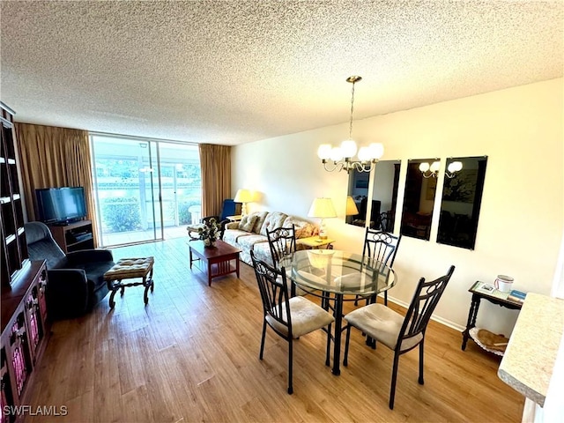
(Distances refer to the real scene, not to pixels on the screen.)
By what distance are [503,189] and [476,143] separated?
1.73 ft

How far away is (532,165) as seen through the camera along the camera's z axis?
2055 mm

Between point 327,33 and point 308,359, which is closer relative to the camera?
point 327,33

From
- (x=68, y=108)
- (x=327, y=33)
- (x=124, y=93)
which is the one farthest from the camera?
(x=68, y=108)

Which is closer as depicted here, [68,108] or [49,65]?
[49,65]

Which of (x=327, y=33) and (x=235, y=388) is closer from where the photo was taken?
(x=327, y=33)

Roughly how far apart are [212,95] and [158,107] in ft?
3.16

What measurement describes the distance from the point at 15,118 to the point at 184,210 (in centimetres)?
351

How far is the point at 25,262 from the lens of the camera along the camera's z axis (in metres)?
2.10

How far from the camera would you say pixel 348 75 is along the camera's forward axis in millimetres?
1955

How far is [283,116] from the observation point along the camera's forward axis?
332 cm

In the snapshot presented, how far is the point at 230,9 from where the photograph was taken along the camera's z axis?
1213 millimetres

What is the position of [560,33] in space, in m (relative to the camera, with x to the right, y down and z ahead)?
(1.62, -1.04, 1.34)

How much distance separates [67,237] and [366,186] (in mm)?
5265

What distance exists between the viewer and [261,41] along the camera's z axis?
1505 mm

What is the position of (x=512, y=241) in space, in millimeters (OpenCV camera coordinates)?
(2193, 281, 2199)

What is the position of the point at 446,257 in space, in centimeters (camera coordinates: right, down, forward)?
(187, 53, 262)

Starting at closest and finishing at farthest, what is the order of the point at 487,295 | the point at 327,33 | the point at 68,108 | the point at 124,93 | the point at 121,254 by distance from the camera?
the point at 327,33
the point at 487,295
the point at 124,93
the point at 68,108
the point at 121,254

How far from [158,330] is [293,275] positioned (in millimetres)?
1558

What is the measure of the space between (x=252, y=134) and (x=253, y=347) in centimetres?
381

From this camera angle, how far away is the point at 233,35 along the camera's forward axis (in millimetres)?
1443

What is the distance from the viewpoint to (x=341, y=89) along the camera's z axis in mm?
2270

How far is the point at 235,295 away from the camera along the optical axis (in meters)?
3.19
